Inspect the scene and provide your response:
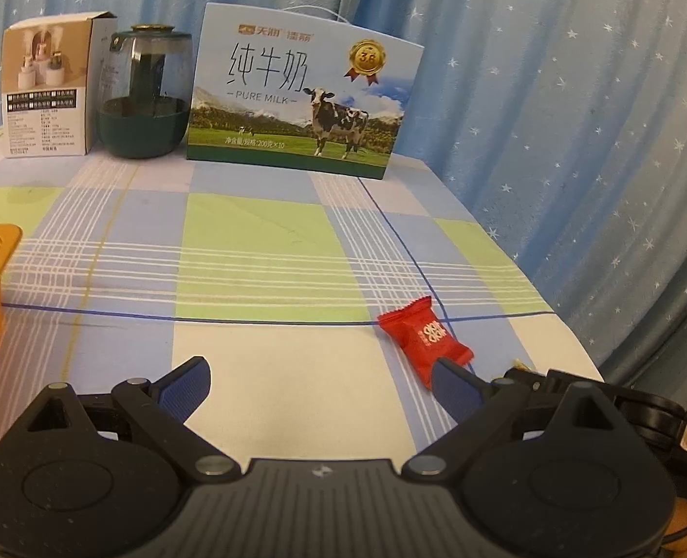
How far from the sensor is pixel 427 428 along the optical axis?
22.1 centimetres

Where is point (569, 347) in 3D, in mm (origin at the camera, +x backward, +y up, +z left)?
(-329, -73, -241)

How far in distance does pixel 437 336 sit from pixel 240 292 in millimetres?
149

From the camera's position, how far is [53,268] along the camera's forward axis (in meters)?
0.222

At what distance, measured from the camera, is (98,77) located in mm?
327

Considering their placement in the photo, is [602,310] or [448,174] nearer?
[448,174]

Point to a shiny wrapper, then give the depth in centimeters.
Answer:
[424, 342], 25.2 centimeters

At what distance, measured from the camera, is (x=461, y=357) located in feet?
0.839

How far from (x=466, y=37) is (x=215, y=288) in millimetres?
620

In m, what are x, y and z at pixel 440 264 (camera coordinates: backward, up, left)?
(-0.374, 0.015, -0.103)

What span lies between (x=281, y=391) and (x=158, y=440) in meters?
0.156

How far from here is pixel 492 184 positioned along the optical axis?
71.7 centimetres

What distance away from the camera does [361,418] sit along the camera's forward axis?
21.6 cm

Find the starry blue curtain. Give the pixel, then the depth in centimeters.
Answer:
(573, 135), 61.5 centimeters

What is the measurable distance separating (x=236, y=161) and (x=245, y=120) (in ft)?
0.180

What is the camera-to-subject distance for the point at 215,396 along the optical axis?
0.199 meters

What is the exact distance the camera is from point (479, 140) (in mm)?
650

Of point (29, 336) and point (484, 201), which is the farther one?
point (484, 201)

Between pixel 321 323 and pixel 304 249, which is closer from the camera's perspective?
pixel 321 323

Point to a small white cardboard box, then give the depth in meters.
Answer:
[53,90], 0.291 meters
